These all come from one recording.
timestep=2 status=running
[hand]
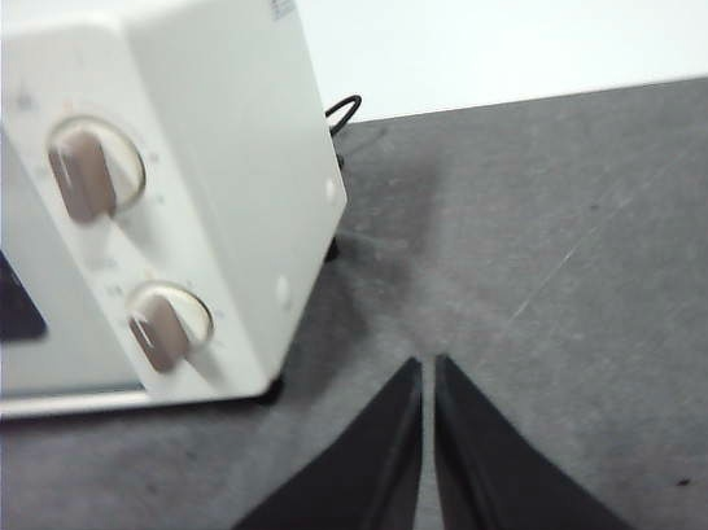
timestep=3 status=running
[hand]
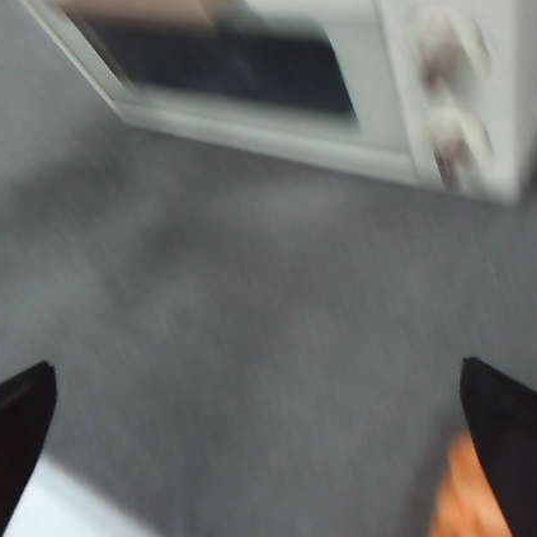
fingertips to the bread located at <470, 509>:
23.0 centimetres
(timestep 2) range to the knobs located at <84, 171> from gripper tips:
16.5 centimetres
